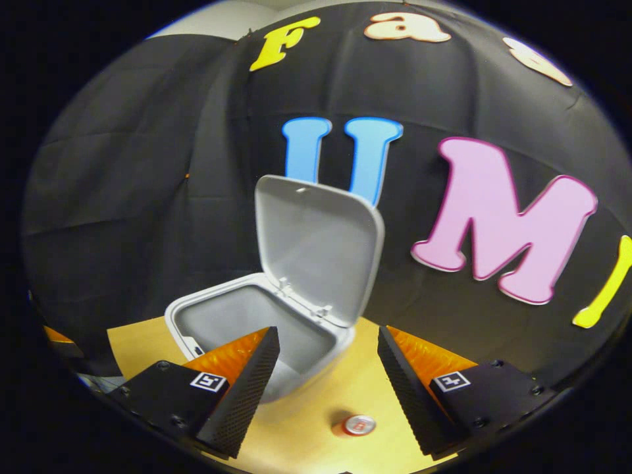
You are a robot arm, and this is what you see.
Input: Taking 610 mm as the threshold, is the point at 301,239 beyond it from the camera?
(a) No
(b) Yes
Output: a
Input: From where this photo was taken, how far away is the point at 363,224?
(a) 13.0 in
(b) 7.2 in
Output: b
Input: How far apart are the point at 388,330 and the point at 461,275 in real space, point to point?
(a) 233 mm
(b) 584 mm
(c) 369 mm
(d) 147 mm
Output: c
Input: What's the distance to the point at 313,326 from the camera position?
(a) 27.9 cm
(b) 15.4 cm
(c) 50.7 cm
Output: a
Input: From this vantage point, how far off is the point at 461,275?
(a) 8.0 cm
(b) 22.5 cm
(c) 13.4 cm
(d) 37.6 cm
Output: d
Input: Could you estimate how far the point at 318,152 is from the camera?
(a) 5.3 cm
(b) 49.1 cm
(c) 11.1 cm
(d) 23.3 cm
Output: b
